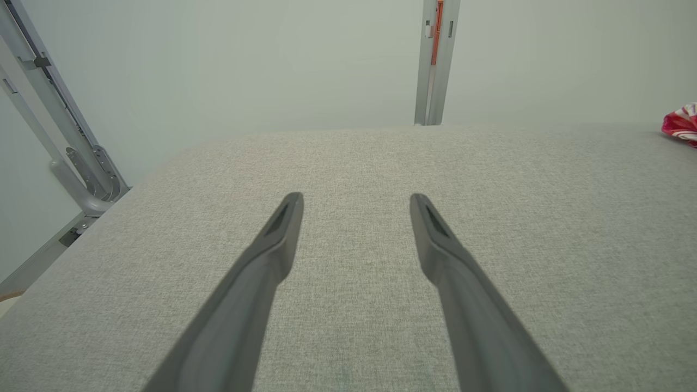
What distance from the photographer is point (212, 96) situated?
2.403ft

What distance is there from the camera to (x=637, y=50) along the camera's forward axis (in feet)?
2.107

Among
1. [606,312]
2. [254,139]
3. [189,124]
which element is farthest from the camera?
[189,124]

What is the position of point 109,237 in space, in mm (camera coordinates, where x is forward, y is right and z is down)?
(275, -256, 53)

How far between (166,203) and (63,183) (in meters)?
0.714

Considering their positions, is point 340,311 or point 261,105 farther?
point 261,105

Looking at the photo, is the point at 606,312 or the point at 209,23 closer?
the point at 606,312

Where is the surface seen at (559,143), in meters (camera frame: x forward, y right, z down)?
(0.367, 0.297, -0.064)

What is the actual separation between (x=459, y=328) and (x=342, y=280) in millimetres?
152

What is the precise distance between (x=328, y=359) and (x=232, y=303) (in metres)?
0.137

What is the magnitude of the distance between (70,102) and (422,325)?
3.486ft

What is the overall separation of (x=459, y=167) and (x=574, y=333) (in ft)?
0.644

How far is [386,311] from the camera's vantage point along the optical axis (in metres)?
0.190

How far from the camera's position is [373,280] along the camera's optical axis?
0.208 meters

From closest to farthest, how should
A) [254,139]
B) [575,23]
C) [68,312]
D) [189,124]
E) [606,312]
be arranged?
[606,312], [68,312], [254,139], [575,23], [189,124]

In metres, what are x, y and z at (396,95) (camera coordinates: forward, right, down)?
(0.735, 0.130, -0.258)

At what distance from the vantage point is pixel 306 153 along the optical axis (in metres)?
0.381

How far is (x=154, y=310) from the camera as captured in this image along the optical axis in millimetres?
200

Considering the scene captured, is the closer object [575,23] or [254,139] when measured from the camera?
[254,139]

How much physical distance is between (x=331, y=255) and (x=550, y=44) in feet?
2.561

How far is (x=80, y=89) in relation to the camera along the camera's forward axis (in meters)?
0.710

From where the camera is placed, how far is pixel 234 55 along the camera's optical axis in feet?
2.212

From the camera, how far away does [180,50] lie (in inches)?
26.16
